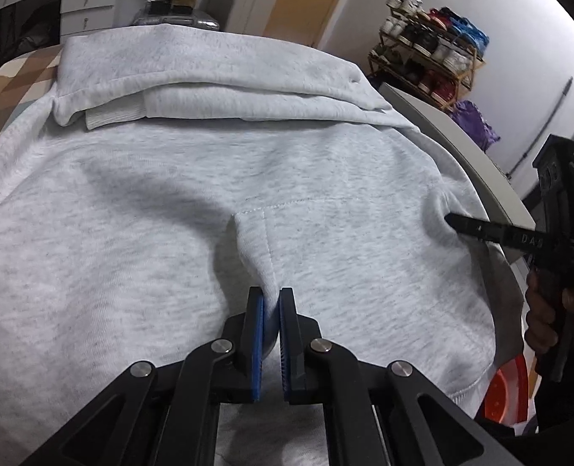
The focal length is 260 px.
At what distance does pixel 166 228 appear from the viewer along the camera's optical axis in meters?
0.126

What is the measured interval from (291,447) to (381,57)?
1689mm

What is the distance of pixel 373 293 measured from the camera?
149 mm

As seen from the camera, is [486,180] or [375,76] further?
[375,76]

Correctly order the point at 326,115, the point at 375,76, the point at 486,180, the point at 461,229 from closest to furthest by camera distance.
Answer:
the point at 461,229, the point at 326,115, the point at 486,180, the point at 375,76

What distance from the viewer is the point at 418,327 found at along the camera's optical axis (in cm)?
14.3

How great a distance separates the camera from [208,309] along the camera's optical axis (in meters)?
0.111

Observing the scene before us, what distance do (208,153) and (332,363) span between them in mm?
158

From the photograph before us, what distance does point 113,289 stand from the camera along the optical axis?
0.095 metres

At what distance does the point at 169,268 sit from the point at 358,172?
0.564 ft

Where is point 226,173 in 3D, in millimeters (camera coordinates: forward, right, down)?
(164, -39, -39)

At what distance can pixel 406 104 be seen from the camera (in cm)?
40.6

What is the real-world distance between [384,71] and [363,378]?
1757 millimetres

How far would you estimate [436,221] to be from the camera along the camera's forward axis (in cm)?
21.4

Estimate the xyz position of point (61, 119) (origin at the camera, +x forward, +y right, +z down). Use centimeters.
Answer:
(13.2, -17.7, -9.2)

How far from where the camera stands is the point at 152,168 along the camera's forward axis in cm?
13.5

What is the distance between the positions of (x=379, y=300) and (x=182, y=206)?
0.416 ft

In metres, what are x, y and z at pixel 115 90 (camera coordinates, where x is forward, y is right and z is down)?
(0.149, -0.133, -0.113)

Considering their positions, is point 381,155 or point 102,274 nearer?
point 102,274

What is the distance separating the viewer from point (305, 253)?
147 mm

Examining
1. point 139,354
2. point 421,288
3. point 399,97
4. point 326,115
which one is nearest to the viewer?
point 139,354

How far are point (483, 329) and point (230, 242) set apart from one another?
0.678 ft

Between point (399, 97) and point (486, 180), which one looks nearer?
point (486, 180)
